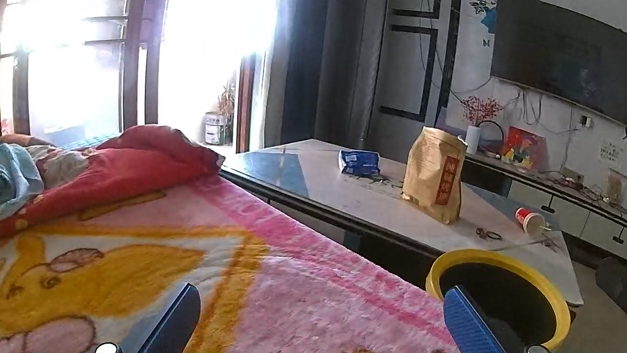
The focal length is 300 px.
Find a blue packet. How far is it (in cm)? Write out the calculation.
Pixel: (353, 162)
Endpoints: (338, 162), (378, 163)
Size in pixels = √((378 − 338)² + (163 − 162)²) = 40 px
Actual size ≈ 15.5 cm
Distance = focal length × actual size ÷ size in pixels = 300 × 15.5 ÷ 40 = 116.2 cm
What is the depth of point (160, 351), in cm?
7.2
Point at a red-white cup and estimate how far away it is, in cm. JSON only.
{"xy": [533, 222], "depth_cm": 80.9}
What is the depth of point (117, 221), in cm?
37.3
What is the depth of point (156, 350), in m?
0.070
